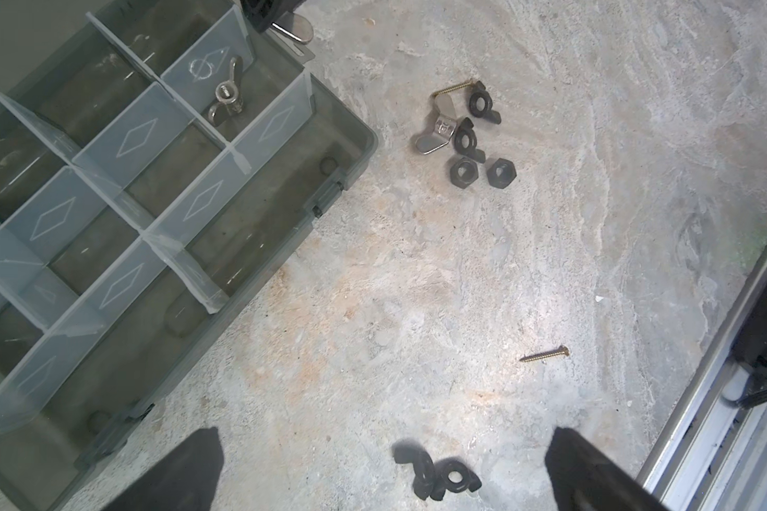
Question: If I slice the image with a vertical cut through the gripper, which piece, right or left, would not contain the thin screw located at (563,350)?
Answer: left

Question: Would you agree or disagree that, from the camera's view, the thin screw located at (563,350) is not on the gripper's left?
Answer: agree

